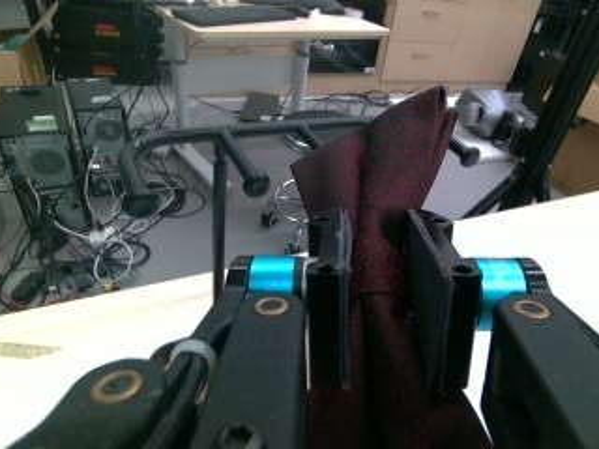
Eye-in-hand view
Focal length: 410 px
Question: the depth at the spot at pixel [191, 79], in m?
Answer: 1.70 m

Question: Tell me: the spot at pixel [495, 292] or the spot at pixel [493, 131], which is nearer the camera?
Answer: The spot at pixel [495, 292]

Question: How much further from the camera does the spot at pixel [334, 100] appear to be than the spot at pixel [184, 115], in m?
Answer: 0.99 m

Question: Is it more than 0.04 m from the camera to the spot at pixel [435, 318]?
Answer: Yep

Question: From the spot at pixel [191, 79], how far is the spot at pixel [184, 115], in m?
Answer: 0.15 m

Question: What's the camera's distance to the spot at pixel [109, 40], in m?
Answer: 2.36 m

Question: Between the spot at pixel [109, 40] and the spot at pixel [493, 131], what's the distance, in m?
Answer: 2.24 m

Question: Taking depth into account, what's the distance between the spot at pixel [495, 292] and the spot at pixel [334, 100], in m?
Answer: 2.77 m

